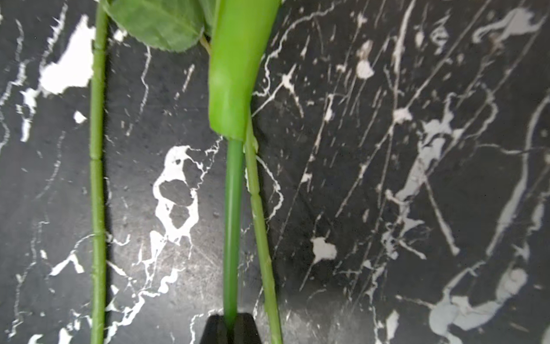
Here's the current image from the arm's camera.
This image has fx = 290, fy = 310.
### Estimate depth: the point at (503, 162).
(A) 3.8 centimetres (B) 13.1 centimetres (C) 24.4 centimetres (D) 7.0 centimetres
B

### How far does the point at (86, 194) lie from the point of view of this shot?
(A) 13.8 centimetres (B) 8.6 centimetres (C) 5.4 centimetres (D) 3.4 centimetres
A

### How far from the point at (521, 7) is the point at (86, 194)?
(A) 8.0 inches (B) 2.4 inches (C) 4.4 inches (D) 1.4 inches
A

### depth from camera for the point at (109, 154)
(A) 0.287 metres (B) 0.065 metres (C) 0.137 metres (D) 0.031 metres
C

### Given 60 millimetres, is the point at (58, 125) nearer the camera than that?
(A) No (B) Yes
A

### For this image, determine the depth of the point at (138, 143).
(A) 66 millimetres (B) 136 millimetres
B

